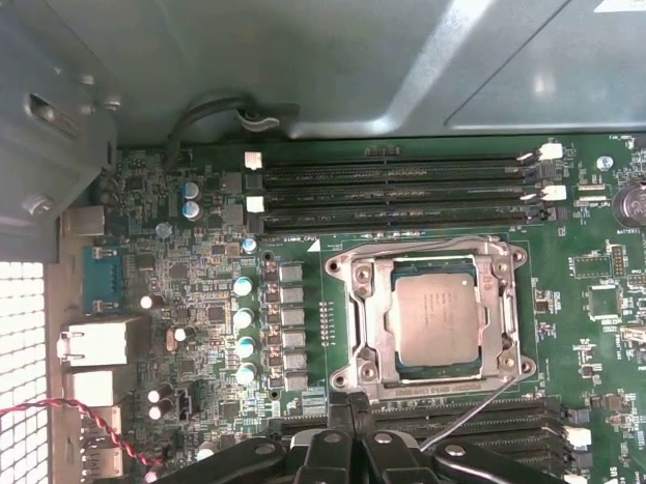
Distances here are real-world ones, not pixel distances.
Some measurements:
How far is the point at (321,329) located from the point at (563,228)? Somewhere around 13.5 cm.
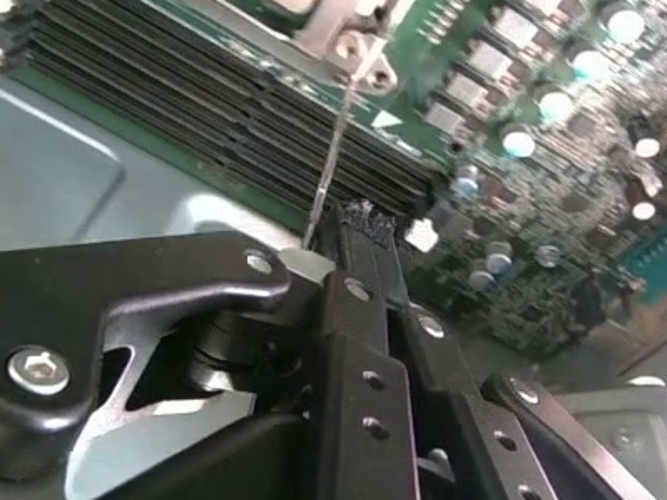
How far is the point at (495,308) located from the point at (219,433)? Somewhere around 18.1 cm.
